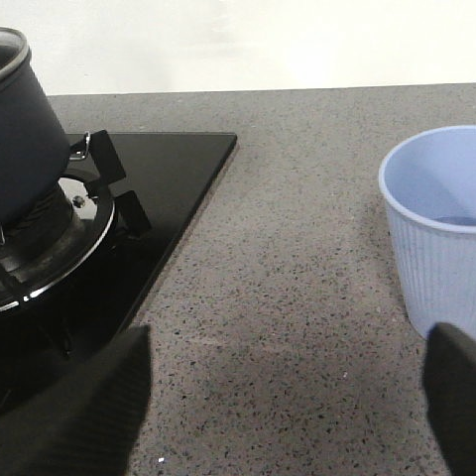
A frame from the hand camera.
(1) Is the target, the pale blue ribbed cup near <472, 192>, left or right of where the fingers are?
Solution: Right
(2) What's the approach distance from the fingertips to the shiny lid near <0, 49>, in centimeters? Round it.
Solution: 26 cm
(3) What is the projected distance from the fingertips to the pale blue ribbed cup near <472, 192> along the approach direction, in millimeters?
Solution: 164 mm
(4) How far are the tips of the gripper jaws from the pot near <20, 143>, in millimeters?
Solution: 284 mm
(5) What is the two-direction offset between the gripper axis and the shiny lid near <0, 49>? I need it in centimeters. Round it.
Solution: Left: 20 cm; up: 7 cm
